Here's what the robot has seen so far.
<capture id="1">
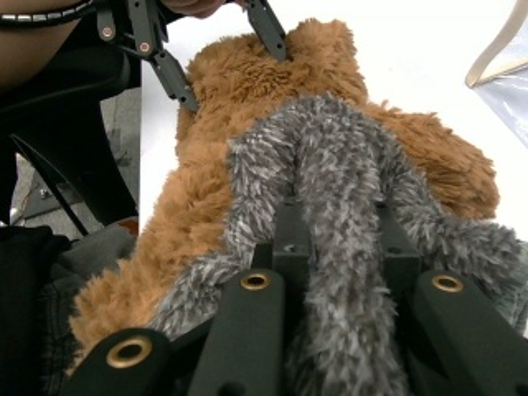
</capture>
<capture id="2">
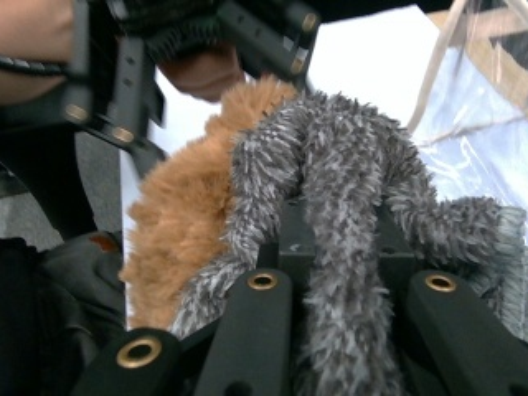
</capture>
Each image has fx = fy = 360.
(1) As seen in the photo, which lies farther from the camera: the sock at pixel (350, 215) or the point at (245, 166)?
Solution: The point at (245, 166)
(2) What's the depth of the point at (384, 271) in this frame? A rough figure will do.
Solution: About 72 mm
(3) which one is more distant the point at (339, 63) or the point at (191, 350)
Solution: The point at (339, 63)
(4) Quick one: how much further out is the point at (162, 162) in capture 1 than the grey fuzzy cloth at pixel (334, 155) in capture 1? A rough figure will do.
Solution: About 244 mm
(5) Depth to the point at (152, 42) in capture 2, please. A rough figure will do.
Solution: About 174 mm
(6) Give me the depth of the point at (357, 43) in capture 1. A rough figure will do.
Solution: About 372 mm
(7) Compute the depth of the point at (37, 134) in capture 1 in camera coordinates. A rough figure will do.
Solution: About 437 mm
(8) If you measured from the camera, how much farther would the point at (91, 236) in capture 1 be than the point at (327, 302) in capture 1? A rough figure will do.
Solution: About 352 mm
